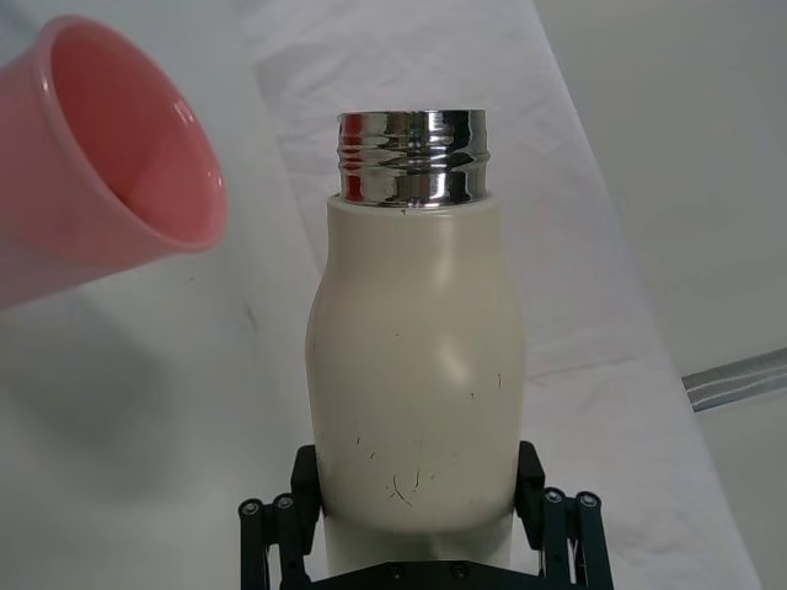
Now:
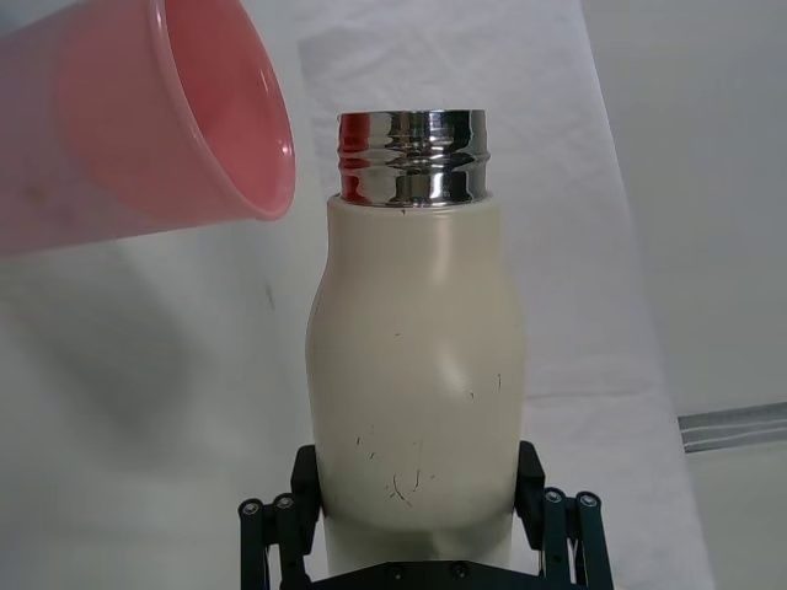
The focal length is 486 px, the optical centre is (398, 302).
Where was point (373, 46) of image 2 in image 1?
[328, 56]
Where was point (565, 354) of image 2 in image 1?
[557, 331]
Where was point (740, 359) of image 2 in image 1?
[741, 311]
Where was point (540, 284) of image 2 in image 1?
[524, 266]
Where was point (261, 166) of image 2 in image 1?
[192, 200]
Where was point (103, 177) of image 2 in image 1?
[28, 236]
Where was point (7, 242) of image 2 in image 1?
out of view
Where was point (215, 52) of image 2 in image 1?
[131, 100]
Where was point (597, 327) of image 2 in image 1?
[585, 300]
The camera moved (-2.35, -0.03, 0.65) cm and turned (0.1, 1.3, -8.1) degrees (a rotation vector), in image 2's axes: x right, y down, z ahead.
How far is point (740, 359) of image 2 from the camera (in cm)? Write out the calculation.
Same point in image 1: (741, 311)
Lens distortion: small
Corrected for the turn = (741, 311) rotated by (-0.1, -1.3, 8.1) degrees = (720, 358)
Parallax in x = 720 - 740 = -20 px
Pixels from centre = 720 - 398 = 322 px
Depth = (focal length × move right - pixels from centre × move ahead) / parallax = (486 × (-2.35) - 322 × 0.65) / (-20) = (-1142.1 - 209.3) / (-20) = -1351.4 / (-20) = 67.6 cm
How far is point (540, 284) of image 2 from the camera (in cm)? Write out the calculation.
Same point in image 1: (524, 266)
Lens distortion: small
Corrected for the turn = (524, 266) rotated by (-0.1, -1.3, 8.1) degrees = (516, 284)
Parallax in x = 516 - 540 = -24 px
Pixels from centre = 516 - 398 = 118 px
Depth = (focal length × move right - pixels from centre × move ahead) / parallax = (486 × (-2.35) - 118 × 0.65) / (-24) = (-1142.1 - 76.7) / (-24) = -1218.8 / (-24) = 50.8 cm
